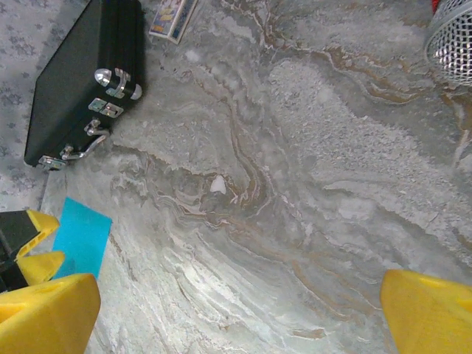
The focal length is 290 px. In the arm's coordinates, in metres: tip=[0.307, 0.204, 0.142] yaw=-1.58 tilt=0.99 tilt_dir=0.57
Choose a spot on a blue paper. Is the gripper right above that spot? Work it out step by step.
Blue paper: at (84, 228)
Going straight down, the gripper lands at: (365, 278)
Gap right in the image: about -0.422 m
Gap up in the image: about 0.081 m
Image right, in the arm's axes = (cos(yaw), sin(yaw)) = (cos(-1.58), sin(-1.58)) = (-0.009, -1.000)
Image up, in the arm's axes = (-sin(yaw), cos(yaw)) = (1.000, -0.009)
Move = gap right * image right + gap up * image up = -0.422 * (-0.009, -1.000) + 0.081 * (1.000, -0.009) = (0.085, 0.421) m
Goal = tip + move = (0.307, 0.204) + (0.085, 0.421) = (0.392, 0.625) m
Length of the move = sqrt(0.085^2 + 0.421^2) = 0.429 m
Lined up (within 0.02 m)? 0.429 >= 0.02, so no
